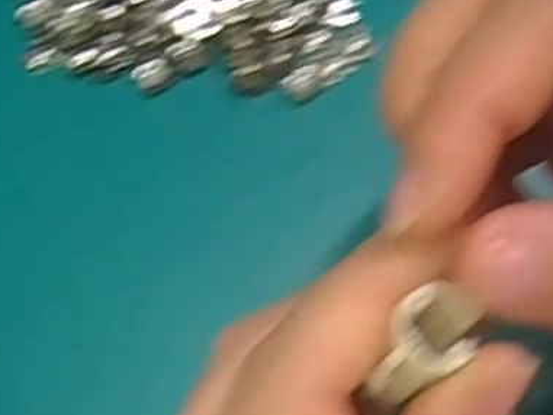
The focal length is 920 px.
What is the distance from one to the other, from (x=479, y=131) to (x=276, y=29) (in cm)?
12.4

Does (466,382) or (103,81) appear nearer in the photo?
(466,382)

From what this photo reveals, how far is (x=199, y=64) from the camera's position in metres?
0.248

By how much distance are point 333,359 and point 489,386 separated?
1.03 inches

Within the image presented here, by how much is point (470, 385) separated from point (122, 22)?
154 mm

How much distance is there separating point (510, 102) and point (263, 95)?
11.9 cm

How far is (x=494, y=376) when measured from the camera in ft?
0.469

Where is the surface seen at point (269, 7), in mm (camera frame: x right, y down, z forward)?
(-2, -54, 252)

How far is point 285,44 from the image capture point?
0.250 meters

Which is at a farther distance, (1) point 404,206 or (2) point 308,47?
(2) point 308,47

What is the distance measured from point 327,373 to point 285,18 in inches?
5.44

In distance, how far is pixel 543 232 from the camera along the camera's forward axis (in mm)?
143

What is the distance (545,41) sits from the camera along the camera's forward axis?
0.134 meters

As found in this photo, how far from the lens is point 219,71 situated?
0.248m

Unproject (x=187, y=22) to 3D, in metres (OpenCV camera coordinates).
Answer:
(-0.023, -0.049, 0.249)

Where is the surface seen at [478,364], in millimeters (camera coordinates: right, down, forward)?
(32, 25, 143)

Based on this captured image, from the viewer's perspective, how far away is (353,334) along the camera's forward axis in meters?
0.138

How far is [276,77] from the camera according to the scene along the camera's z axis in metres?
0.249

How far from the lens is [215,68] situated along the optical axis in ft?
0.814
